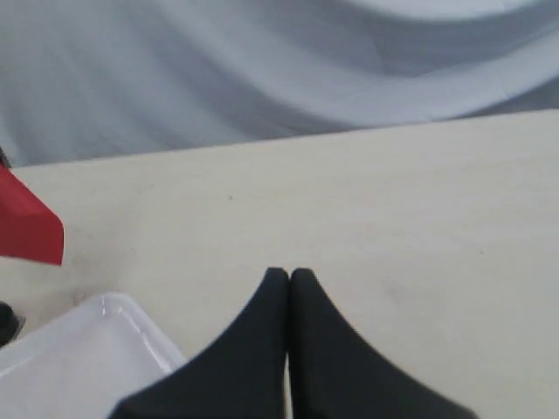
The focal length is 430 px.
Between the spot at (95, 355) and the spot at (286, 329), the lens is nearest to the spot at (286, 329).
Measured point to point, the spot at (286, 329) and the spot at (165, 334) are 29.9 cm apart.
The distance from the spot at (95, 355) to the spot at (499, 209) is 43.4 cm.
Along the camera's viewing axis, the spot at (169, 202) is 56.6 cm out.
